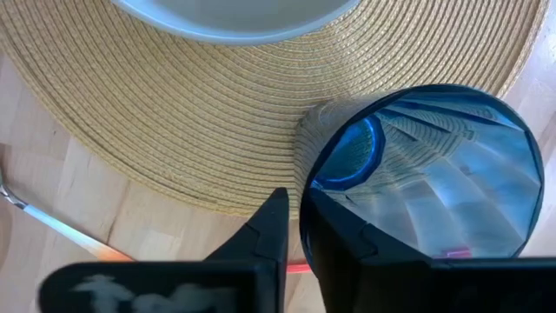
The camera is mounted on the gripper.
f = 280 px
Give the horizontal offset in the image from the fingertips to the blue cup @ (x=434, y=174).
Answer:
68 mm to the right
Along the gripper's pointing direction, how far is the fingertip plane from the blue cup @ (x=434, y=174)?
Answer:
32 mm
